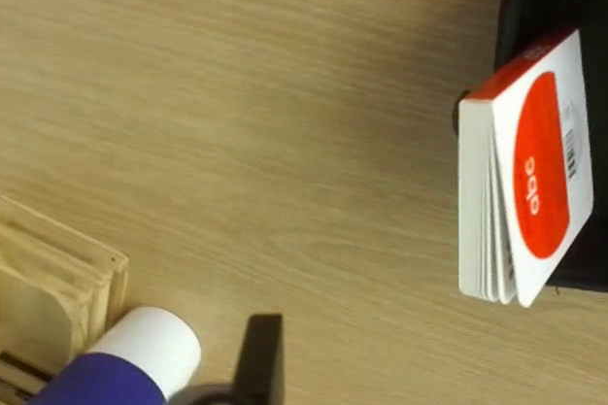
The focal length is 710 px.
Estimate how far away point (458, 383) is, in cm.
47.6
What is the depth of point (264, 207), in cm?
44.2
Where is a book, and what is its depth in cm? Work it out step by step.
Location: (523, 128)
Edge pixels: (524, 52), (526, 306)
Size in the image = √((526 − 524)² + (306 − 52)²) = 254 px
Actual size ≈ 10.7 cm
Depth = focal length × actual size ÷ size in the image = 710 × 10.7 ÷ 254 = 29.9 cm
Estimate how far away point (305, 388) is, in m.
0.524
